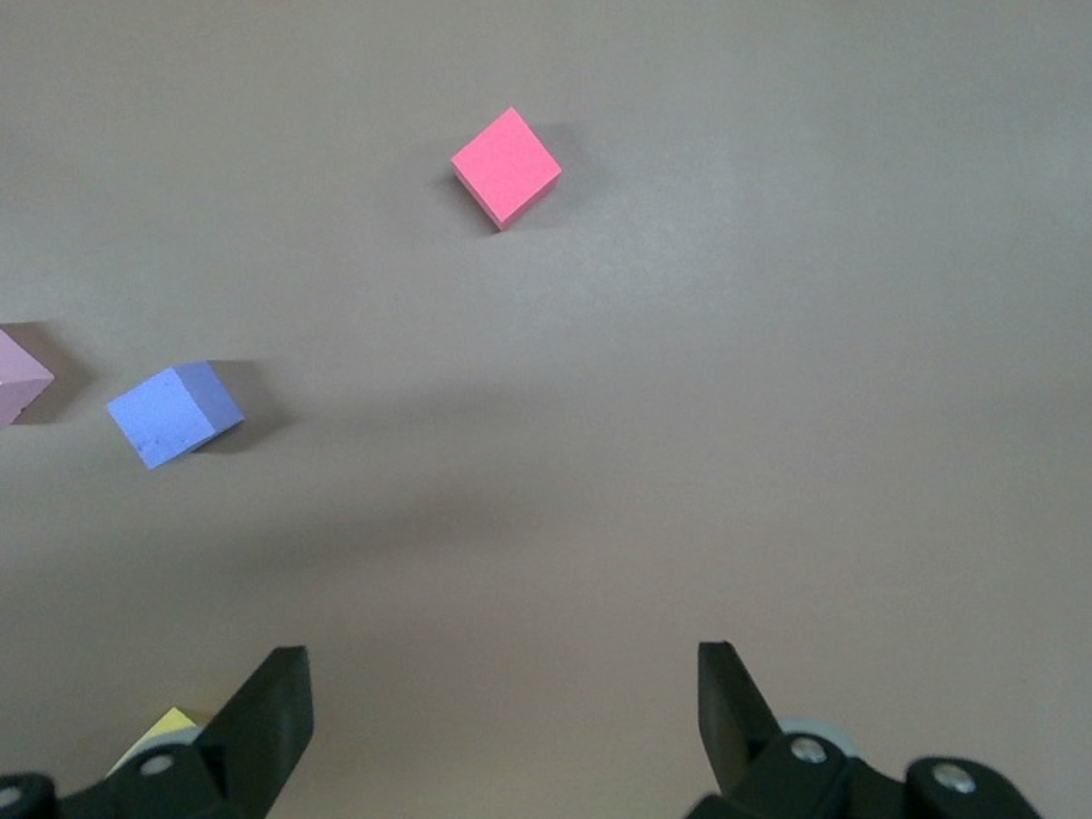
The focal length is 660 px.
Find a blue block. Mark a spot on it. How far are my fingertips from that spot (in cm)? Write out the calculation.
Where the fingertips would meet: pixel (506, 652), depth ≈ 16.4 cm
Blue block: pixel (180, 408), depth ≈ 50.0 cm
Ahead = object depth − fingertip depth = 50.0 − 16.4 = 33.6 cm
Right of the fingertips ≈ -27.1 cm
Down from the fingertips ≈ -6.2 cm
Total distance = √(ahead² + right² + down²) = √(33.6² + (-27.1)² + (-6.2)²) = 43.6 cm
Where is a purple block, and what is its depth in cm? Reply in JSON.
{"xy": [24, 376], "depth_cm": 51.9}
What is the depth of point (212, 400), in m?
0.527
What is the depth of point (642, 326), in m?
0.569
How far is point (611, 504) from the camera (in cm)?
59.1
